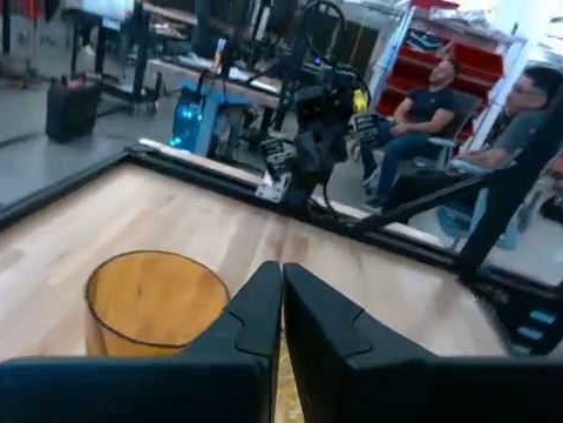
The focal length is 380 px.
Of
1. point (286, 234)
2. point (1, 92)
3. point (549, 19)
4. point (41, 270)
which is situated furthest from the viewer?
point (549, 19)

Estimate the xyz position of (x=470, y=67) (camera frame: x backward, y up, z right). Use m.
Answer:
(-4.359, 1.587, 2.079)

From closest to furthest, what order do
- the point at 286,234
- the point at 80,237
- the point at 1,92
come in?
the point at 80,237
the point at 286,234
the point at 1,92

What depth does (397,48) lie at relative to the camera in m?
4.431

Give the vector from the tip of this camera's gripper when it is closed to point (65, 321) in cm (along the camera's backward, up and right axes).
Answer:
(-26.6, -9.5, -22.7)

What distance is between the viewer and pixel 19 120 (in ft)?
9.706

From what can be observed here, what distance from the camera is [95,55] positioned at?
391.8 centimetres

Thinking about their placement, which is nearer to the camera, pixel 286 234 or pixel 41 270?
pixel 41 270

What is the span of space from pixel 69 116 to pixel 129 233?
2.956 m

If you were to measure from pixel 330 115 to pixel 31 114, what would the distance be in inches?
137.90

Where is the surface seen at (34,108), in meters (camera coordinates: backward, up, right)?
(-3.289, 0.944, -2.265)

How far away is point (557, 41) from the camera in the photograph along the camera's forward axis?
419.8 cm

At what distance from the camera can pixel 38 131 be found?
2.887m

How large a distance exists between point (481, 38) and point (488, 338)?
4608mm

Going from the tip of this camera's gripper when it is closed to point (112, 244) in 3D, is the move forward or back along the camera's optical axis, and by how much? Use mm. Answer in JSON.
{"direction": "forward", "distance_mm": 403}

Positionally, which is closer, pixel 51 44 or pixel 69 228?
pixel 69 228

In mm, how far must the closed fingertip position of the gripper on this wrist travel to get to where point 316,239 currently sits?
635

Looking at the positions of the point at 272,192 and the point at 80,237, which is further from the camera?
the point at 272,192

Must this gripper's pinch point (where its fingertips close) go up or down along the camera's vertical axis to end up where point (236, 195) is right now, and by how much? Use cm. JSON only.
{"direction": "up", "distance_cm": 5.3}

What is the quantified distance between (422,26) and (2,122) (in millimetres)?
4276

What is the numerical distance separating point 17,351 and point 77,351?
0.053m

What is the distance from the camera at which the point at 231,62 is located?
2648mm

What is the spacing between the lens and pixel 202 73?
2.422 metres

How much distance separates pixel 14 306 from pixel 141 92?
3.772m

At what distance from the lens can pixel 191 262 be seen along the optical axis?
26.8 cm

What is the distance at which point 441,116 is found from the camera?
352.0cm

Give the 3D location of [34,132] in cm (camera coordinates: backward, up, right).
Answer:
(-283.8, 62.8, -195.4)
